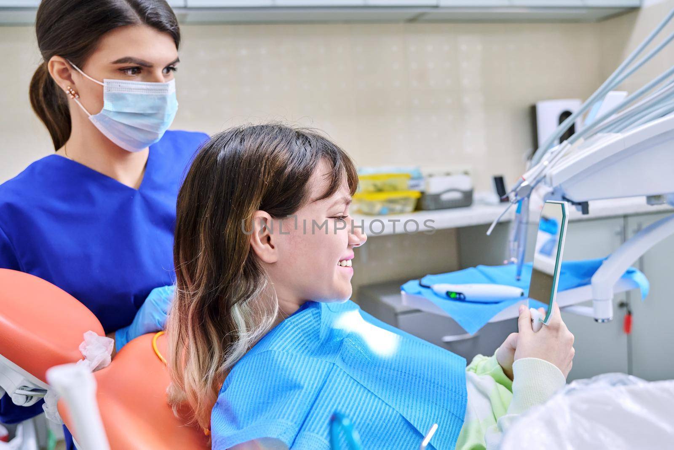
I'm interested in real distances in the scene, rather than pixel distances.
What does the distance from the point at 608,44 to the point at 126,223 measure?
9.58ft

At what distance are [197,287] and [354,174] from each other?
37 centimetres

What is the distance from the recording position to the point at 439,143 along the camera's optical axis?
115 inches

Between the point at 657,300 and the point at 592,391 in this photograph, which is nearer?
the point at 592,391

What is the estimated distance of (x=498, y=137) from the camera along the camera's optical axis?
9.86 ft

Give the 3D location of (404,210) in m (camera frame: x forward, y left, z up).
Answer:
(2.58, -0.32, 0.07)

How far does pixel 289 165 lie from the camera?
93cm

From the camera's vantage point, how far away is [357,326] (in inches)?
42.3

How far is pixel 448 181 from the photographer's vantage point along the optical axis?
2572 mm

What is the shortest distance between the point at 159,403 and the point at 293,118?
1.91 meters

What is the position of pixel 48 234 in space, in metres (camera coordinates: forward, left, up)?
(1.20, 0.63, -0.02)

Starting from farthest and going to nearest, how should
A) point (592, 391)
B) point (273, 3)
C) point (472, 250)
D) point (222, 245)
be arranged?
point (472, 250), point (273, 3), point (222, 245), point (592, 391)

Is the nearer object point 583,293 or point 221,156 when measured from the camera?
point 221,156

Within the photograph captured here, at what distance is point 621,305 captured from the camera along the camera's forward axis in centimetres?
243

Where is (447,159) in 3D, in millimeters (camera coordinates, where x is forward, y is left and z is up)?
(2943, -591, 350)

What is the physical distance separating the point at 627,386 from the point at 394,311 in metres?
1.75

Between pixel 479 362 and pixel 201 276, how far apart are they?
1.93 ft

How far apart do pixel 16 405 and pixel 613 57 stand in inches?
127

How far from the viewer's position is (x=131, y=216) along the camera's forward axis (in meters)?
1.29

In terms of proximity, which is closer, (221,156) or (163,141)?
(221,156)

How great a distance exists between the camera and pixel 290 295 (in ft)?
3.20

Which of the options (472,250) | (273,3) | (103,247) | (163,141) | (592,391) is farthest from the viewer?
(472,250)

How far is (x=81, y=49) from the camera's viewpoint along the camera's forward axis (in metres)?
1.22
